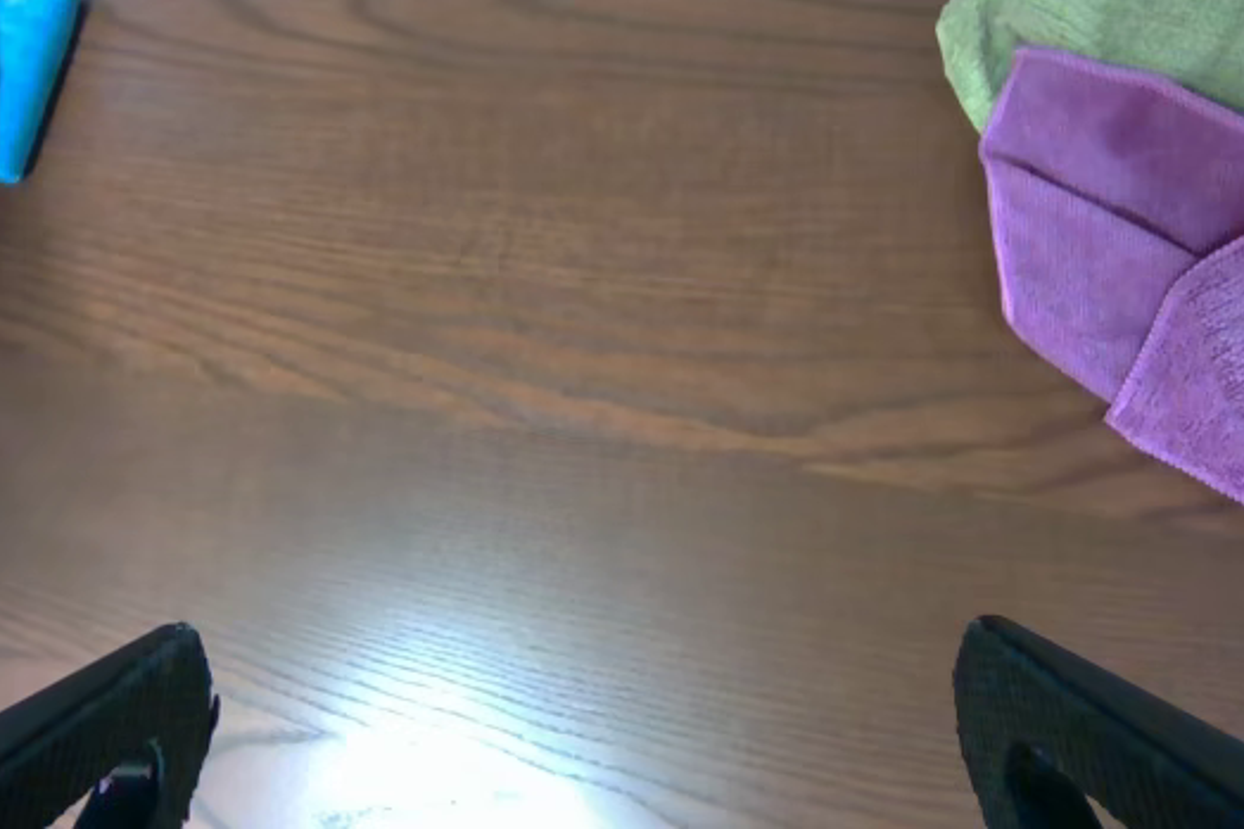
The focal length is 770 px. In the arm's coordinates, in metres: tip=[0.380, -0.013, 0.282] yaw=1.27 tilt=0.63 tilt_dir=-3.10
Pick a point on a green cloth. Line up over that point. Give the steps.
Green cloth: at (1230, 32)
Where the gripper would land: (708, 562)
Gap right in the image ~ 0.214 m
Gap up in the image ~ 0.216 m
Image right, in the arm's axes = (cos(yaw), sin(yaw)) = (cos(1.27), sin(1.27)) = (0.296, 0.955)
Image up, in the arm's axes = (-sin(yaw), cos(yaw)) = (-0.955, 0.296)
Move = gap right * image right + gap up * image up = 0.214 * (0.296, 0.955) + 0.216 * (-0.955, 0.296) = (-0.143, 0.268) m
Target = tip + move = (0.380, -0.013) + (-0.143, 0.268) = (0.237, 0.255) m
Distance to move = sqrt((-0.143)**2 + 0.268**2) = 0.304 m
Lined up before moving (within 0.02 m)? 0.304 >= 0.02, so no
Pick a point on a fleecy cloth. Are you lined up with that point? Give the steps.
Fleecy cloth: at (1135, 174)
Where the gripper would land: (708, 562)
Gap right in the image ~ 0.188 m
Gap up in the image ~ 0.170 m
Image right, in the arm's axes = (cos(yaw), sin(yaw)) = (cos(1.27), sin(1.27)) = (0.296, 0.955)
Image up, in the arm's axes = (-sin(yaw), cos(yaw)) = (-0.955, 0.296)
Move = gap right * image right + gap up * image up = 0.188 * (0.296, 0.955) + 0.170 * (-0.955, 0.296) = (-0.107, 0.230) m
Target = tip + move = (0.380, -0.013) + (-0.107, 0.230) = (0.273, 0.217) m
Distance to move = sqrt((-0.107)**2 + 0.230**2) = 0.254 m
Lined up (within 0.02 m)? 0.254 >= 0.02, so no
